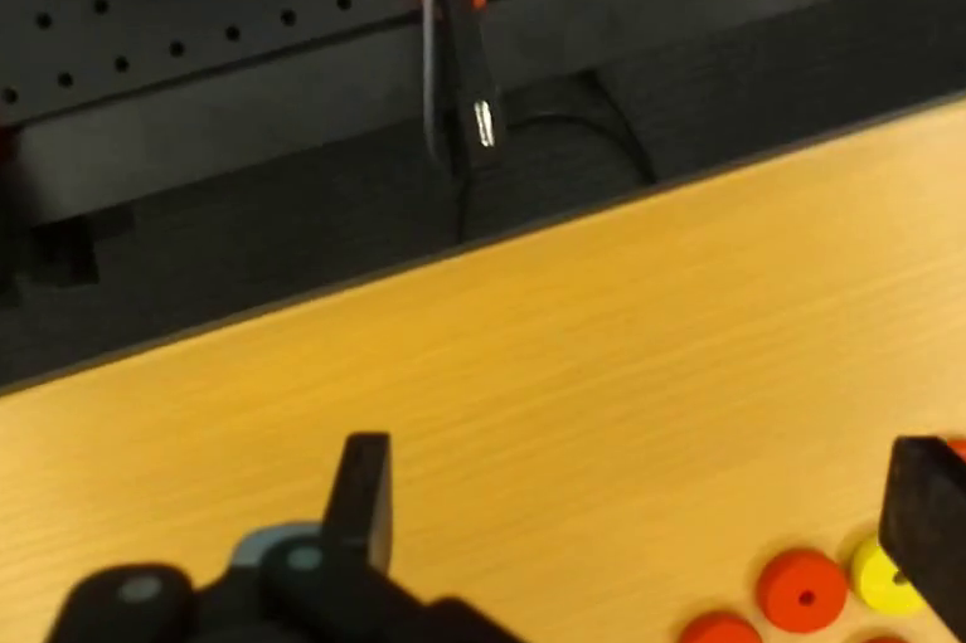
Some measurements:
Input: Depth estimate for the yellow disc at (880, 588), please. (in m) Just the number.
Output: 0.40
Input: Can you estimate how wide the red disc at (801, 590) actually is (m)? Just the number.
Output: 0.04
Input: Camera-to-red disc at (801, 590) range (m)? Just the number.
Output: 0.39
